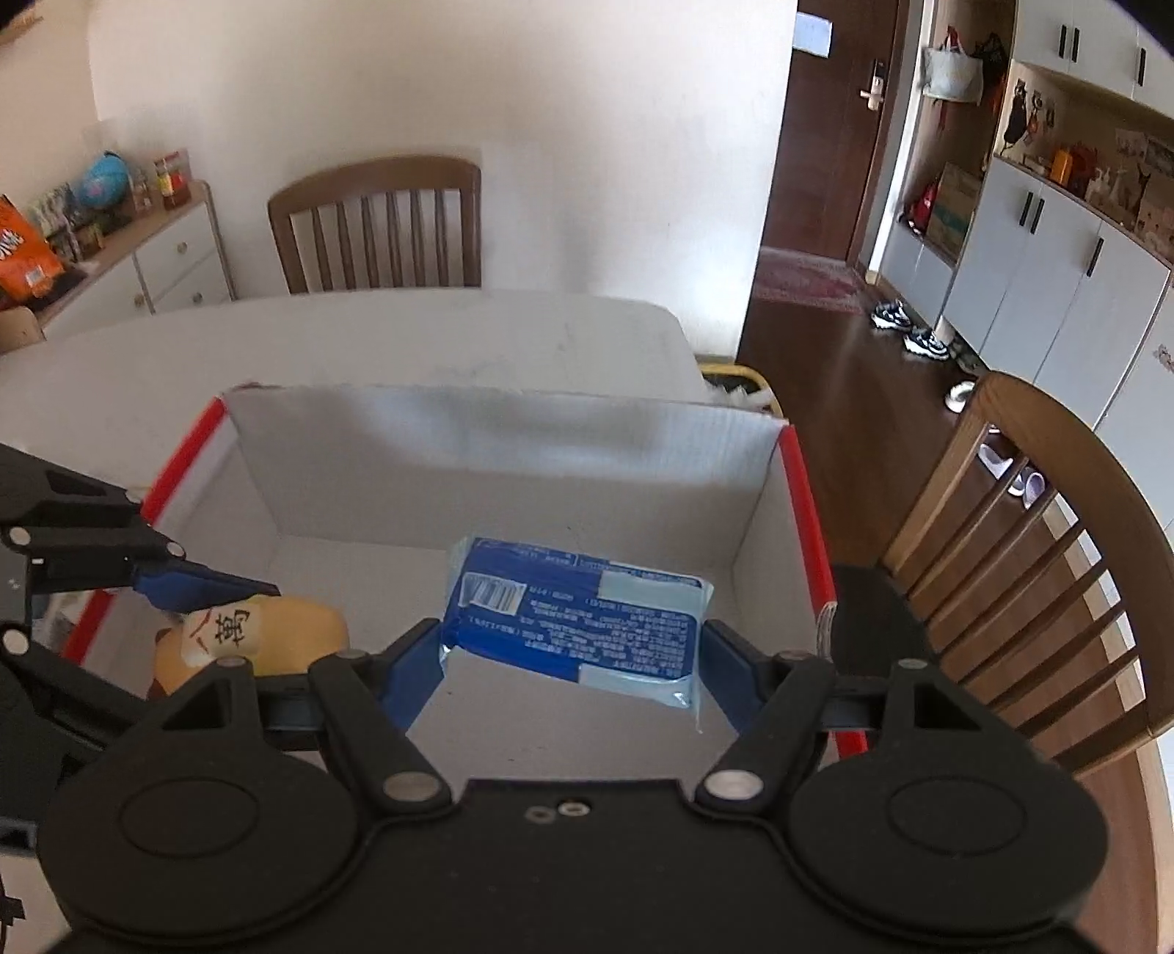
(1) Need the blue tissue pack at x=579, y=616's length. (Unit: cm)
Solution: 6.8
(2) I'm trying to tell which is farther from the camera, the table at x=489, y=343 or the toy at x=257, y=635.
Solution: table
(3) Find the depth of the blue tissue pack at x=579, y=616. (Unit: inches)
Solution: 5.5
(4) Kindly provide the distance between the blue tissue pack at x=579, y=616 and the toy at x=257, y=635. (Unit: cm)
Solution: 10.2
